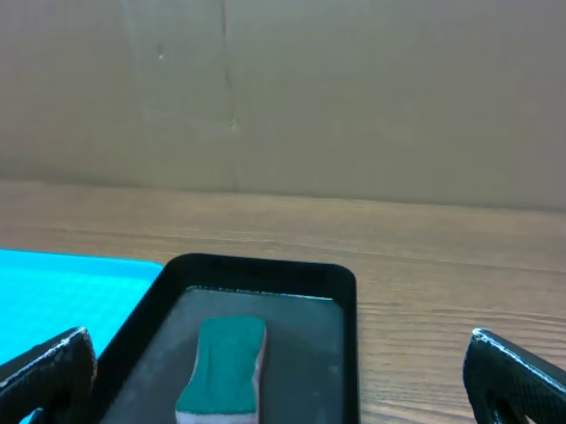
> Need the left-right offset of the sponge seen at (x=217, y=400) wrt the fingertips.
Left 4.1cm.
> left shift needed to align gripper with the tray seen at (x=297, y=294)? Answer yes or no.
No.
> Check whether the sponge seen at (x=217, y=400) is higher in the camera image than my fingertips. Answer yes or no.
No.
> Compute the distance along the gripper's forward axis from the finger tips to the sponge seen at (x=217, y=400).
11.1cm.
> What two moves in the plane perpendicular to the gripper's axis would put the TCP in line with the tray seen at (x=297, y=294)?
Right 1.9cm, down 17.5cm.
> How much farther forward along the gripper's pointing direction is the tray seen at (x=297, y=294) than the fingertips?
25.3cm.
